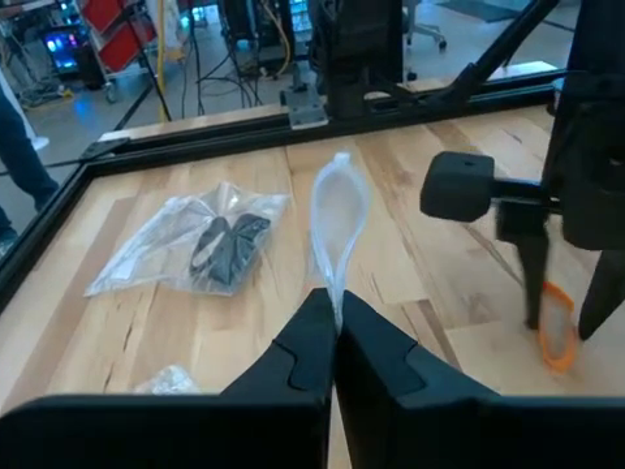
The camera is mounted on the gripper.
depth of pixel (373, 292)
Give it in meters.
0.327m
Who's closer to the camera, pixel (535, 104) or pixel (567, 99)?
pixel (567, 99)
Which sits in front relative to the camera, pixel (541, 353) or pixel (138, 219)?
pixel (541, 353)
i need the depth for pixel (509, 388)
Give it in meters.
0.249m
What's the 3D distance pixel (535, 104) to pixel (509, 388) (meters)?
0.464m
distance from camera to pixel (205, 37) (meters)?
3.846m
